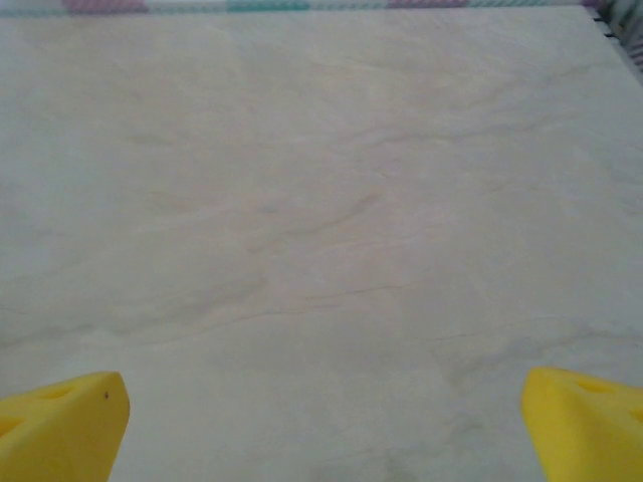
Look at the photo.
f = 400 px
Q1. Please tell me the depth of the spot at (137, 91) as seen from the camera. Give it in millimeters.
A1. 334

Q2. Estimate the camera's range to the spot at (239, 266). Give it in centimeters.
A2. 24.2

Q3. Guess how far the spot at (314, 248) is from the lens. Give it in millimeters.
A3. 248

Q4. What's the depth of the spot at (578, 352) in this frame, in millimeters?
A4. 211

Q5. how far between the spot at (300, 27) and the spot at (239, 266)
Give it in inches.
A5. 10.6

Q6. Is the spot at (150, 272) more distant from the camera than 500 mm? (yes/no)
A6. no

